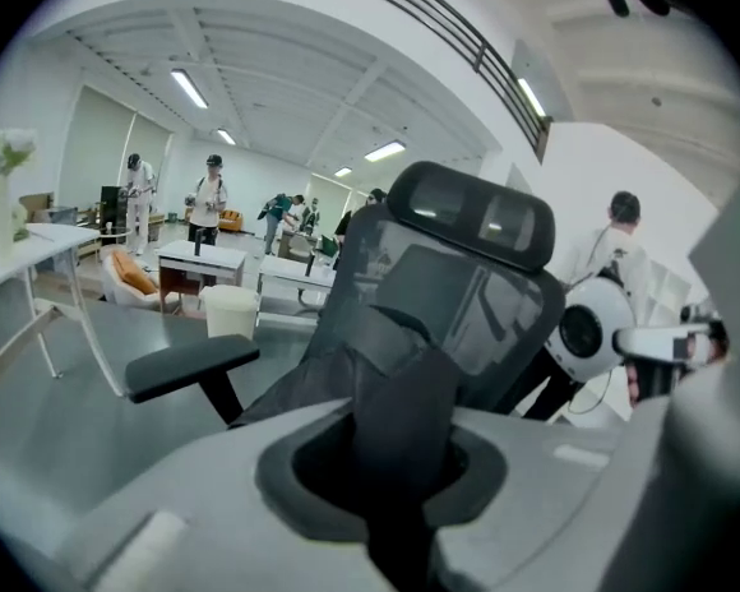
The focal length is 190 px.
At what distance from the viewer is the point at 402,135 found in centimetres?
242.5

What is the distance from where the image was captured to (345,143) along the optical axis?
3.300m

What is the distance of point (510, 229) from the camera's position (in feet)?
1.079

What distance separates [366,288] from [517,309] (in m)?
0.328

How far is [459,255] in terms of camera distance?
0.390m

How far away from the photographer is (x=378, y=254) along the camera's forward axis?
44.6cm

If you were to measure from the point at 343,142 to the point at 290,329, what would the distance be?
3.758 m

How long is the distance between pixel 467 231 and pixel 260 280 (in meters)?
1.343

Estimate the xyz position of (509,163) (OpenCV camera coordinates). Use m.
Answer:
(1.567, -1.498, 1.658)

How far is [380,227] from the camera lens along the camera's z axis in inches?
17.62

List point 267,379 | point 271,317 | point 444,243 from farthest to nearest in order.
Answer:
1. point 271,317
2. point 267,379
3. point 444,243

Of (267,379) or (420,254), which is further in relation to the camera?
(267,379)

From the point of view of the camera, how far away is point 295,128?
9.634 feet

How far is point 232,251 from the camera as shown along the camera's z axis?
4.404 feet

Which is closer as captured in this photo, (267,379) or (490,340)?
(490,340)

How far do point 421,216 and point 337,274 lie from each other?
0.239m

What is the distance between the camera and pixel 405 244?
0.431 meters

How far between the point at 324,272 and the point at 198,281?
42.00 inches

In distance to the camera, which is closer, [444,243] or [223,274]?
[444,243]

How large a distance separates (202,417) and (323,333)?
86.3 cm

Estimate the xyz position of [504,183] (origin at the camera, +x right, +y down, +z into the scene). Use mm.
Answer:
(1507, -1279, 1749)

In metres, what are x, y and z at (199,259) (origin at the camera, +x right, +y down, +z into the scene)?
(-1.124, -0.251, 1.021)

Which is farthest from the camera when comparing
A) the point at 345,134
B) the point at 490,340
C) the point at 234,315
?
the point at 345,134
